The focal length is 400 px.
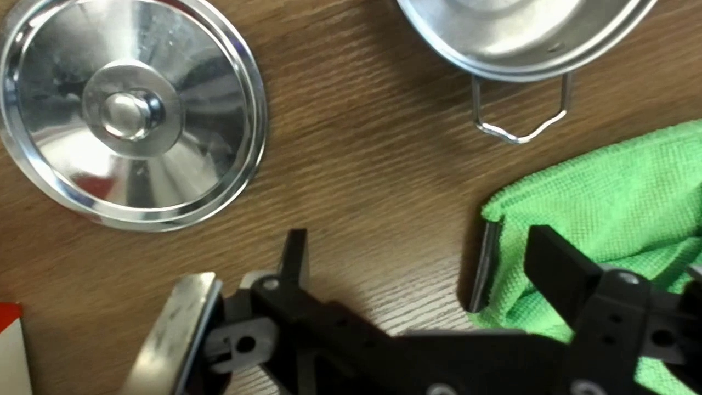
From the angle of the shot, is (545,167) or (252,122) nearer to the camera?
(252,122)

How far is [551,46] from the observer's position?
15.6 centimetres

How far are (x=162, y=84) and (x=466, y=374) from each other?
146 millimetres

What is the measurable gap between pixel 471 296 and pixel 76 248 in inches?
7.39

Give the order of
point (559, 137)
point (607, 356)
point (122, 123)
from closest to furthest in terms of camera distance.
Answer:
1. point (607, 356)
2. point (122, 123)
3. point (559, 137)

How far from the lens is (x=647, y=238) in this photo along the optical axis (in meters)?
0.197

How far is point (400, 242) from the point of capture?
0.194m

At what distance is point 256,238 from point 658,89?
194 mm

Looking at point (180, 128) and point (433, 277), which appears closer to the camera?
point (180, 128)

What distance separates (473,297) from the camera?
20.2cm

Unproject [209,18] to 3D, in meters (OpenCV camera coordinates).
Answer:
(-0.053, -0.068, 0.151)

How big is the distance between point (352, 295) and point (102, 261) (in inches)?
4.55

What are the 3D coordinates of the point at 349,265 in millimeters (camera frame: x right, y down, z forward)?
(-1, 32, 195)

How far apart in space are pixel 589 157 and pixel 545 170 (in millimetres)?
20

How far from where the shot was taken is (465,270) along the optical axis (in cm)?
20.3

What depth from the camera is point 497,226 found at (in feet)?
0.618

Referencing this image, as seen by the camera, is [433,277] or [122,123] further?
[433,277]

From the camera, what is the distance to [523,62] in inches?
5.91

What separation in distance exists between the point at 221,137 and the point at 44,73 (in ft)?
0.221

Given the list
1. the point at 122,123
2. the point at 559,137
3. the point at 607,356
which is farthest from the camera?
the point at 559,137

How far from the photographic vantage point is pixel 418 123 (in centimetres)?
17.4

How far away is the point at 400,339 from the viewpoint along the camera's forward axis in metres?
0.087

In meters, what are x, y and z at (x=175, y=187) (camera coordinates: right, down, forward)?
(-0.075, -0.005, 0.171)
